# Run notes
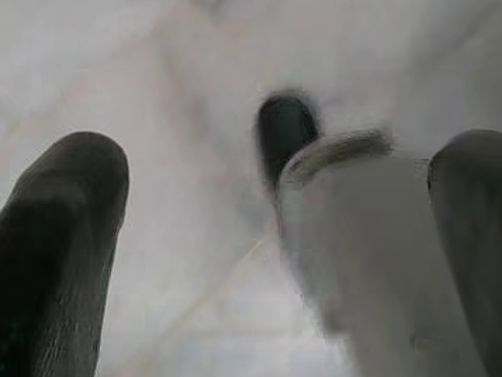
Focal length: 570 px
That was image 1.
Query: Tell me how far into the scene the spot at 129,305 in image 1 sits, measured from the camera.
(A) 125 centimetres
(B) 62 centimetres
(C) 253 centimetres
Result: B
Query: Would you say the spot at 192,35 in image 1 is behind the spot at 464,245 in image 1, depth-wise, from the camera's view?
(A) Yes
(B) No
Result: A
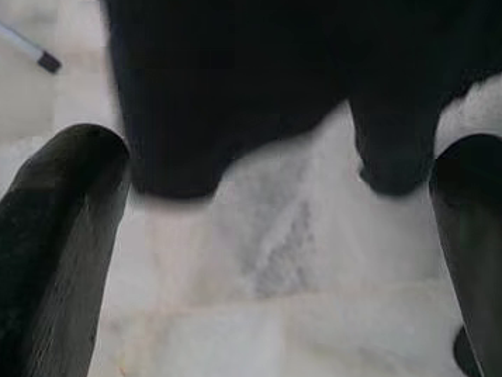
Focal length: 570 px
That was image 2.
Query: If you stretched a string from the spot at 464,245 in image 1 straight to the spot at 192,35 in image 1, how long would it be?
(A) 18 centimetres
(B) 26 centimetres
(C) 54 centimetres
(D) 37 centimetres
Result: C
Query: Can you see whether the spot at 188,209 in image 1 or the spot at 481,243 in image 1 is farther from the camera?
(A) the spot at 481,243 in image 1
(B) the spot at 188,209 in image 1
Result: B
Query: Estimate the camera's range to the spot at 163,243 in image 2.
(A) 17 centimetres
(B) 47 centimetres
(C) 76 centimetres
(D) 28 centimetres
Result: C
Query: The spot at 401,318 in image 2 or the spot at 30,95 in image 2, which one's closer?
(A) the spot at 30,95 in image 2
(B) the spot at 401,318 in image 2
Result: B
